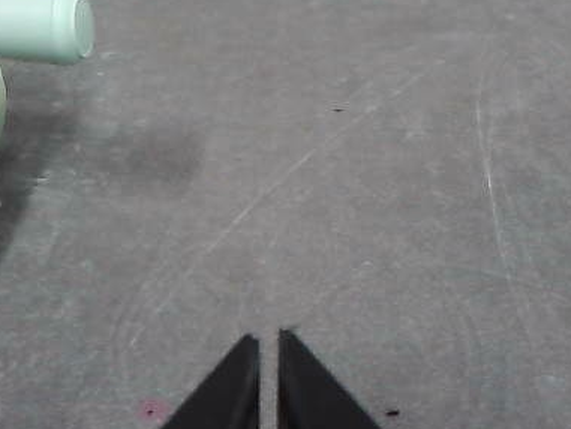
Q: Would the spot at pixel <174, 74> be farther from the viewpoint than the spot at pixel <45, 218>?
[A] Yes
[B] No
A: A
Q: What depth does the camera see the spot at pixel <186, 21> at?
[A] 0.583 m
[B] 0.320 m
[C] 0.176 m
A: A
Q: Find the depth of the spot at pixel <495, 305>.
[A] 0.565 m
[B] 0.306 m
[C] 1.042 m
[D] 1.921 m
A: B
Q: If I drew a straight line from the spot at pixel <174, 74> to the spot at pixel <45, 218>, how long would it be?
[A] 0.125 m
[B] 0.186 m
[C] 0.084 m
[D] 0.056 m
A: B
Q: Find out if the spot at pixel <312, 48> is farther than 0.7 m from the camera
[A] No
[B] Yes
A: A
Q: Depth estimate for the spot at pixel <483, 384>, please.
[A] 0.270 m
[B] 0.078 m
[C] 0.118 m
[D] 0.179 m
A: A
Q: Tell me how far it is between the spot at pixel <312, 48> and the spot at pixel <382, 324>.
[A] 0.309 m
[B] 0.606 m
[C] 0.850 m
[D] 0.433 m
A: A
